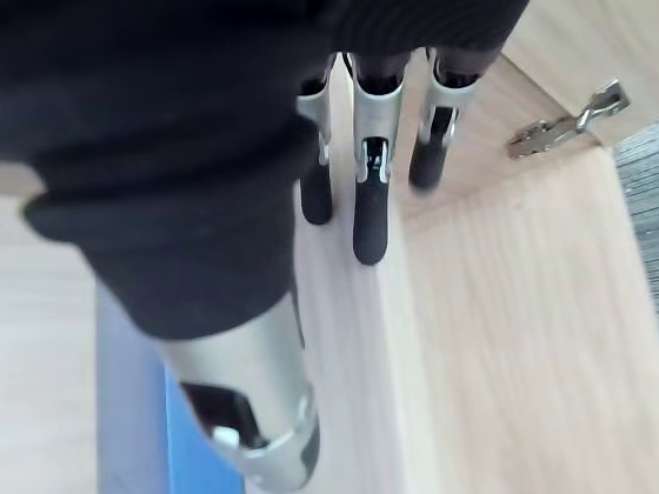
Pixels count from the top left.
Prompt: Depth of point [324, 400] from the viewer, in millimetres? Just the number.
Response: 151

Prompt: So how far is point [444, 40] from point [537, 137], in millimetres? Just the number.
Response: 362

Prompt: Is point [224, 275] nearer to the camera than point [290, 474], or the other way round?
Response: point [224, 275]

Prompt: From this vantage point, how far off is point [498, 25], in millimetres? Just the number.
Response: 71

